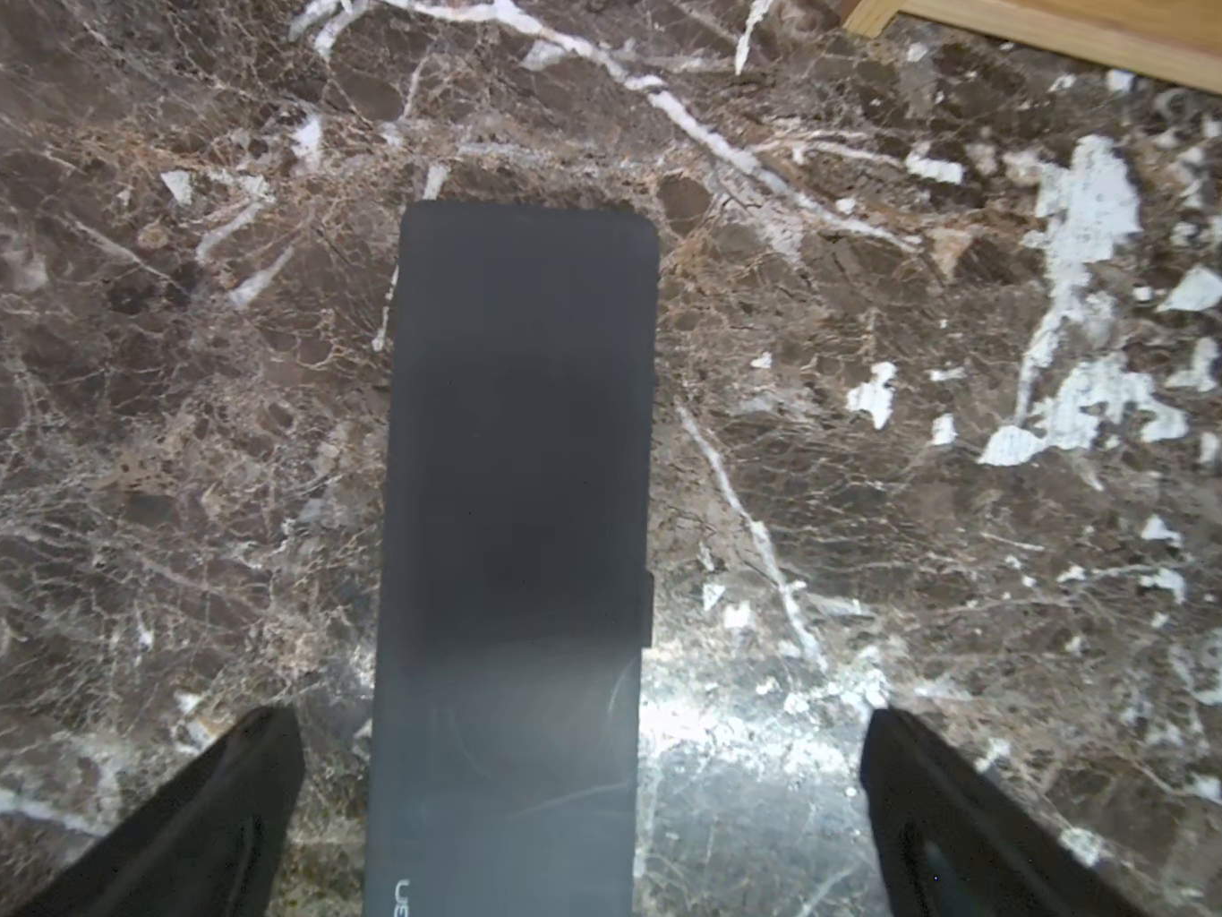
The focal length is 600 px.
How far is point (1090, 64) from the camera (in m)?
0.19
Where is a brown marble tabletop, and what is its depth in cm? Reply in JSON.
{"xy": [18, 331], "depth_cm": 17.5}
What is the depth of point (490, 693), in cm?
15.1
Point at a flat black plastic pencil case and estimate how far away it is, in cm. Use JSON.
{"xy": [519, 439], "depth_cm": 15.3}
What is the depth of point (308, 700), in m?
0.17
